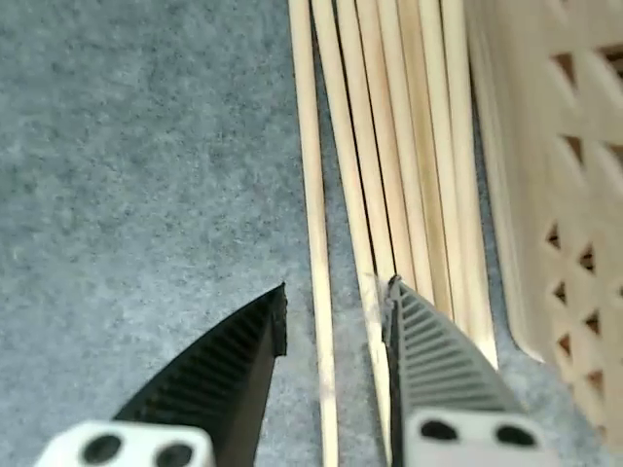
Point (122, 50) — depth in cm? 13.5cm
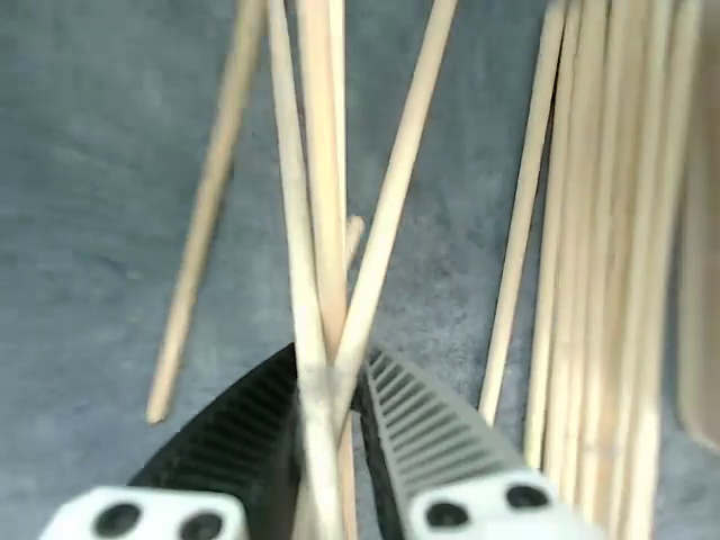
Point (599, 307) — depth in cm? 16.8cm
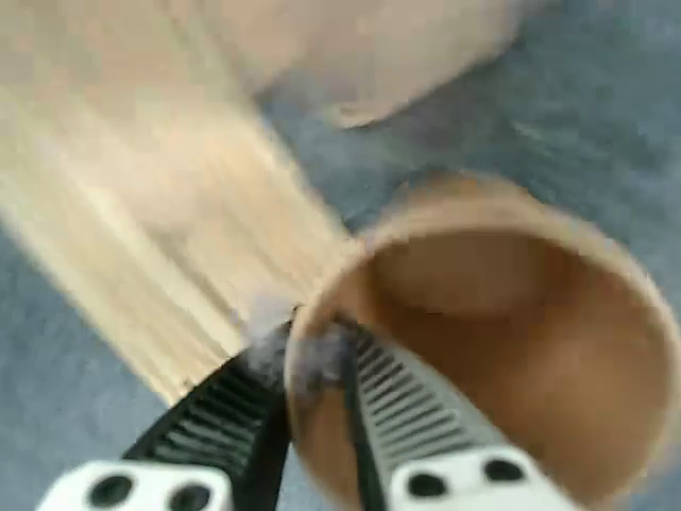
Point (16, 292) — depth in cm? 18.9cm
